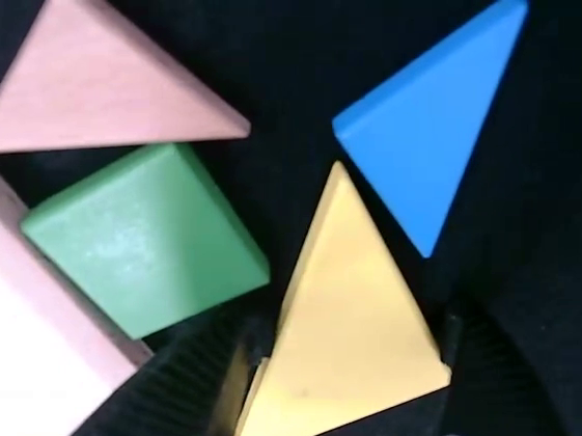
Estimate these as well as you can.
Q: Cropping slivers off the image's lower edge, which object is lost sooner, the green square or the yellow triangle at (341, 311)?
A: the yellow triangle
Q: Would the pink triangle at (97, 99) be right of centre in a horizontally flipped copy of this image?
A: yes
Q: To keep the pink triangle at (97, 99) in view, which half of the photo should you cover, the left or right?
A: right
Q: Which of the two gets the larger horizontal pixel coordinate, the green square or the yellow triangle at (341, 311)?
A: the yellow triangle
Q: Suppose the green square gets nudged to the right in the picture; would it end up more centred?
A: yes
